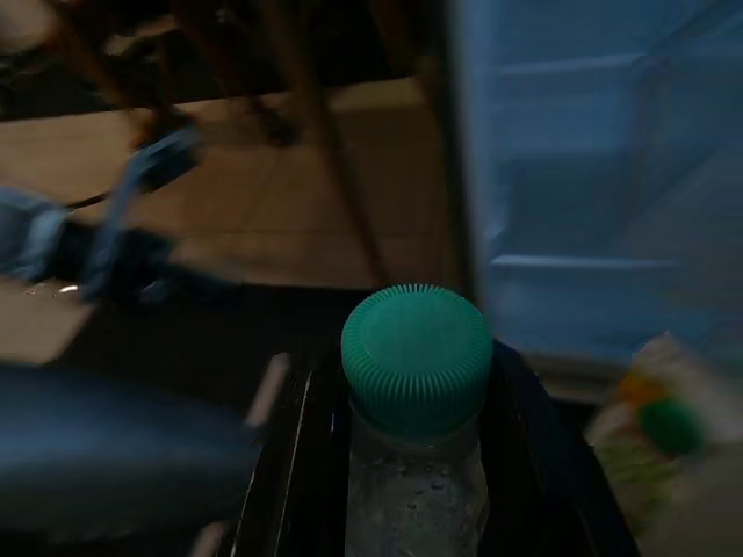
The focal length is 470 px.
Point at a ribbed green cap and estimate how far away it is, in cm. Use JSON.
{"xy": [416, 342], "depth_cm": 8.1}
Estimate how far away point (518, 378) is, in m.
0.083
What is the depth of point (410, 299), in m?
0.090
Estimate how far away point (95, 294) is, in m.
0.342
